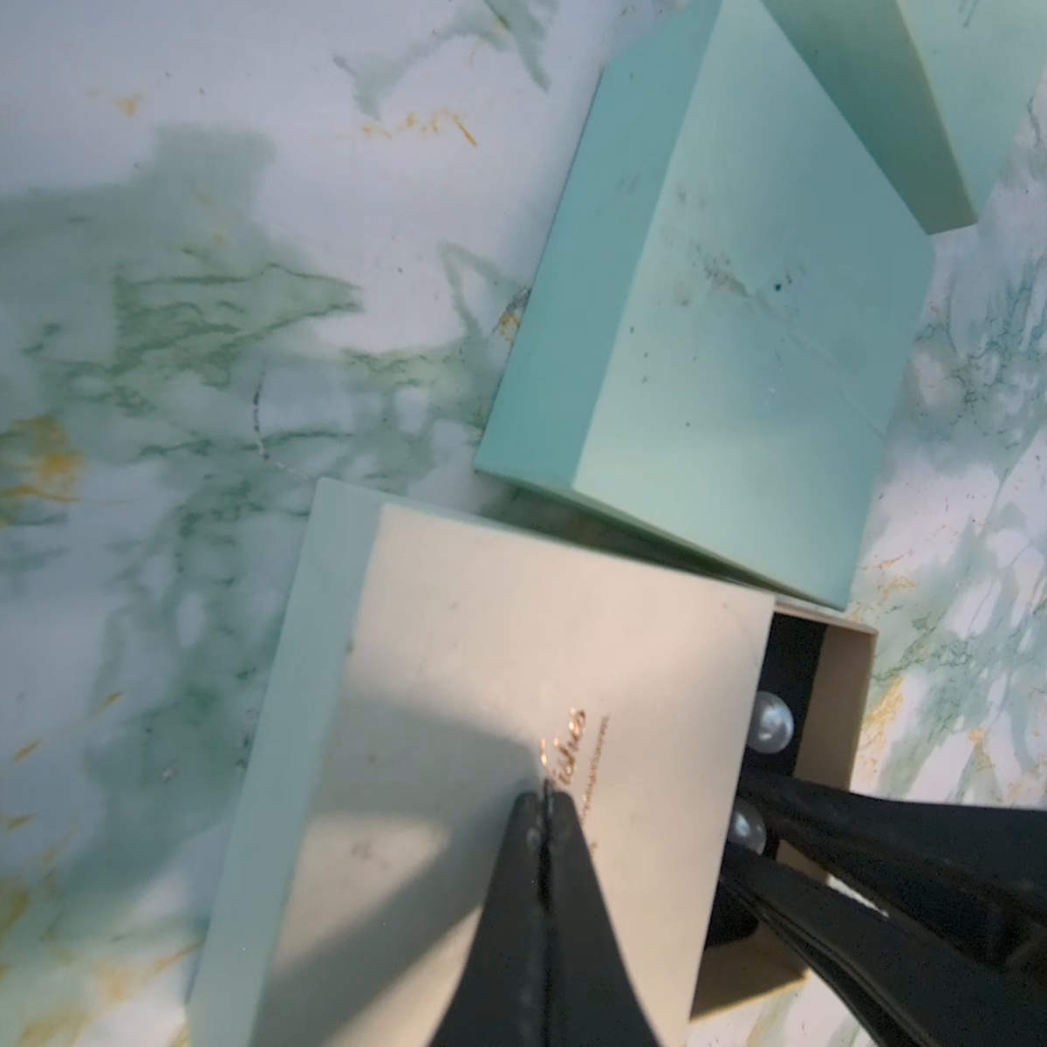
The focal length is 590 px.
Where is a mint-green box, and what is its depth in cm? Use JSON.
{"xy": [709, 358], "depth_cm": 10.9}
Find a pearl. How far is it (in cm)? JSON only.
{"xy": [774, 717], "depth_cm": 14.2}
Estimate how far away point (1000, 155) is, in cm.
16.6
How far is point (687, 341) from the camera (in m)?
0.106
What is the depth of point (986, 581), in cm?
27.9
